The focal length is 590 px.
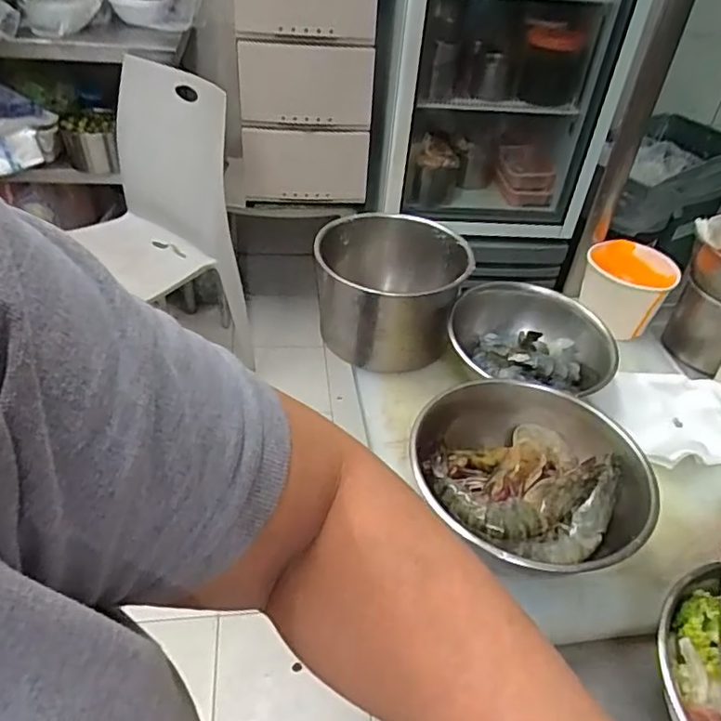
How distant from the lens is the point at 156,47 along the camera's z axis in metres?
1.529

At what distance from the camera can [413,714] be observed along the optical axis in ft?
0.807

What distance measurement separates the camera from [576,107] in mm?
1730

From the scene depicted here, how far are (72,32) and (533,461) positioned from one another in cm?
141.7

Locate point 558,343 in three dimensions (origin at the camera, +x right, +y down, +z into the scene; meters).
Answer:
(0.189, -0.016, 0.565)

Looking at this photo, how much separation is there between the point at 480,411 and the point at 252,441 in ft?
1.032

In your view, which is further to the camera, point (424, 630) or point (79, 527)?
point (424, 630)

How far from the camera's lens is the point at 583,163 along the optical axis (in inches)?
69.24

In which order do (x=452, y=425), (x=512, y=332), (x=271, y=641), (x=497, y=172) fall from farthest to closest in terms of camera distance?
(x=497, y=172), (x=271, y=641), (x=512, y=332), (x=452, y=425)

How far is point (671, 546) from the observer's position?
468mm

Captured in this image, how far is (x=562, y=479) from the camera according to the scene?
1.388ft

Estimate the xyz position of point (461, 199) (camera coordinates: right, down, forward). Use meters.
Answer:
(0.330, -0.528, 1.948)

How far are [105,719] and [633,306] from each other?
2.273 feet

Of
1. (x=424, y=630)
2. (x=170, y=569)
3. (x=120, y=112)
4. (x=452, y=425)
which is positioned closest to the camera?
(x=170, y=569)

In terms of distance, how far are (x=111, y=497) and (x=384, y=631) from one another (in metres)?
0.134

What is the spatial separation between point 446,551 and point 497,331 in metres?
0.369

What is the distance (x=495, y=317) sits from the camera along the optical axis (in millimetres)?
604

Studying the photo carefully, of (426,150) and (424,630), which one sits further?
(426,150)

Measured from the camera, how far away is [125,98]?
58.42 inches

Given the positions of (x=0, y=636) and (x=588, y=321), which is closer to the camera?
(x=0, y=636)

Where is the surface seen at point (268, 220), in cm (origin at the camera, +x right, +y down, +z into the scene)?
(-28.3, -43.3, 184.0)

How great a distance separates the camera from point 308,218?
178.3 cm

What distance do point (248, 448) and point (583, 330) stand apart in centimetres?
43.5
